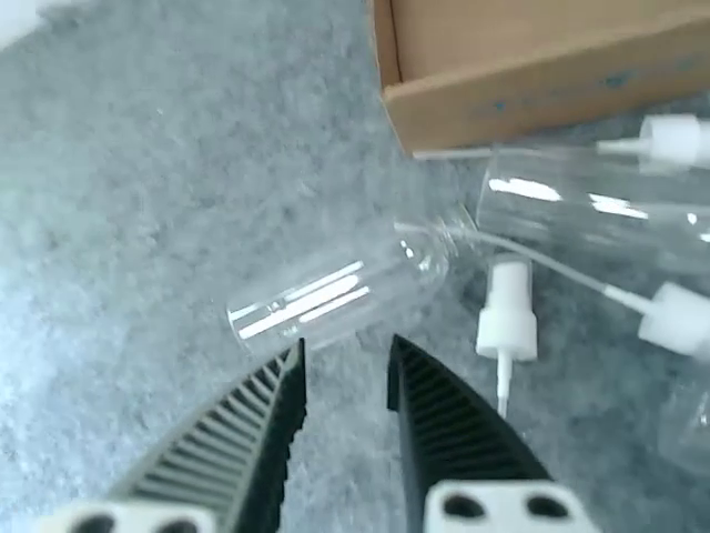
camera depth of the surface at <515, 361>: 0.213 m.
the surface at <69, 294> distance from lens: 0.316 m.
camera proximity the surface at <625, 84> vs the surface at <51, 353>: The surface at <625, 84>.
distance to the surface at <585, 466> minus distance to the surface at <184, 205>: -0.113 m.
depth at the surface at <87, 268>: 0.319 m.
